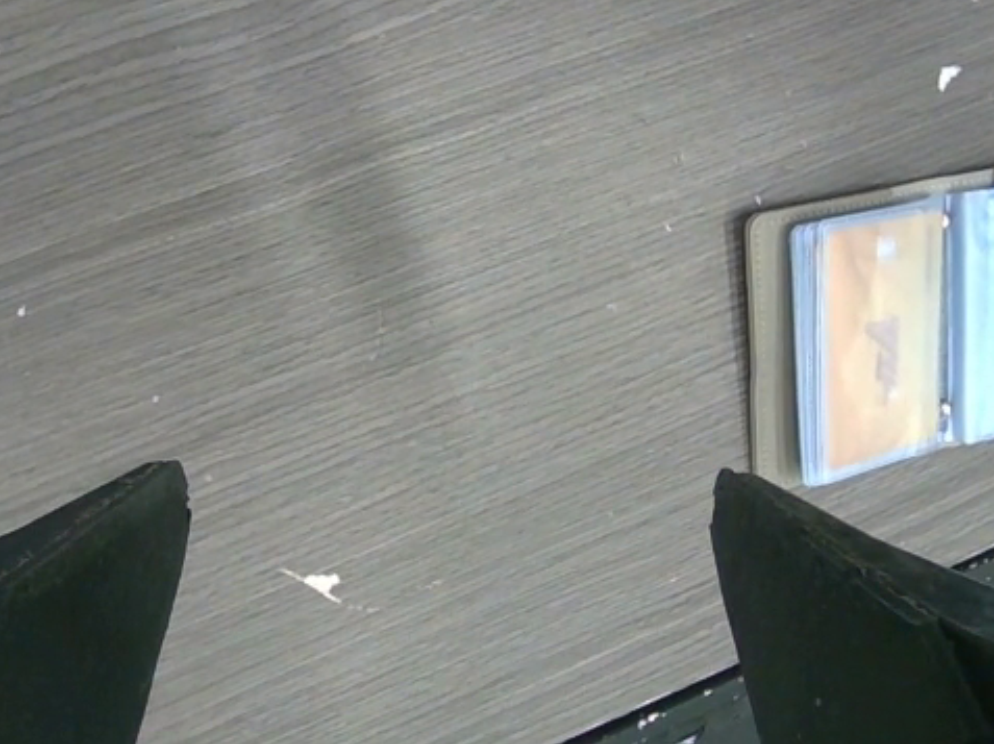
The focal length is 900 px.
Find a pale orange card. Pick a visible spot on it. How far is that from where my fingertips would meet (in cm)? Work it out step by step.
Where the fingertips would meet: pixel (443, 478), depth ~ 14.9 cm
Pale orange card: pixel (882, 255), depth ~ 31.0 cm
Forward = object depth - fingertip depth = 31.0 - 14.9 = 16.1 cm
Right of the fingertips ~ 14.8 cm
Down from the fingertips ~ -5.7 cm
Straight-line distance = sqrt(forward**2 + right**2 + down**2) = sqrt(16.1**2 + 14.8**2 + (-5.7)**2) = 22.6 cm
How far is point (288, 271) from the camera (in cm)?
27.7
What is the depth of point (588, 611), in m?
0.331
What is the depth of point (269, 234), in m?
0.273
